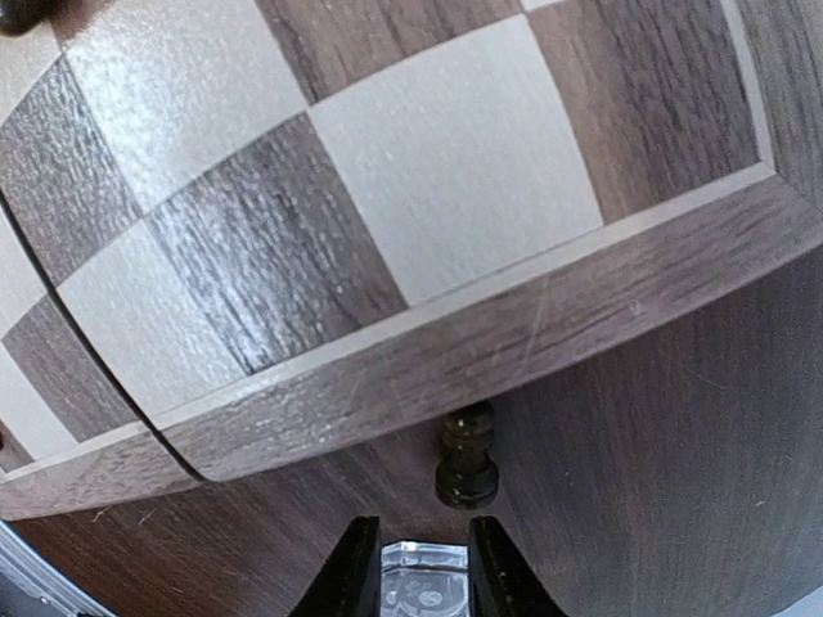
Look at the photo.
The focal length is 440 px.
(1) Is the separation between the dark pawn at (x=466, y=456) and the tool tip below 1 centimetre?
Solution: no
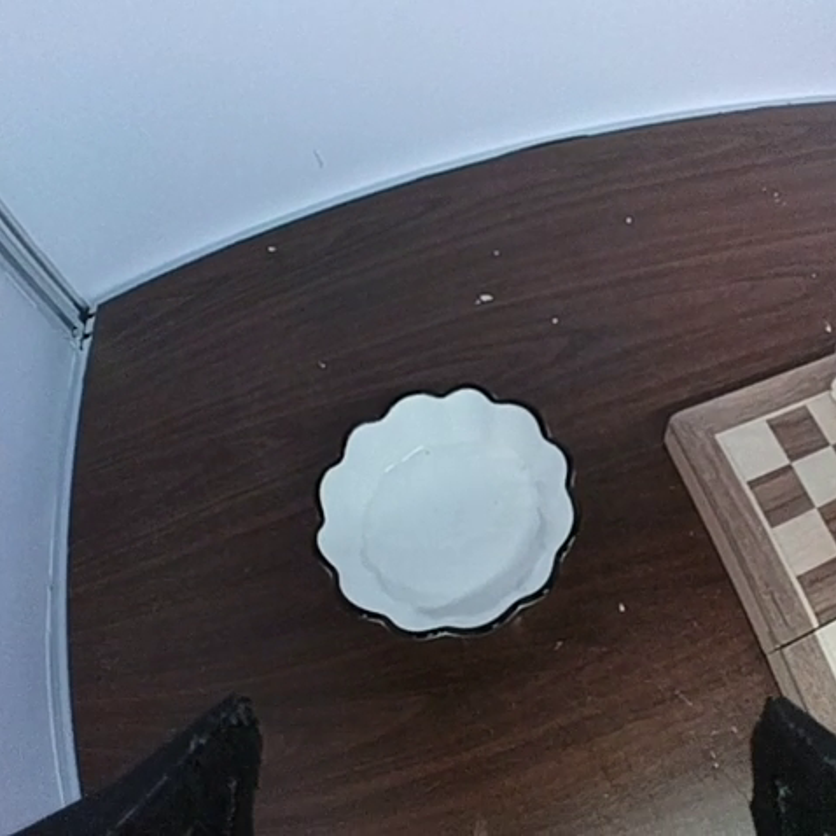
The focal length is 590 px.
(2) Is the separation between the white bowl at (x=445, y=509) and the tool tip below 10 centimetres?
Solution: no
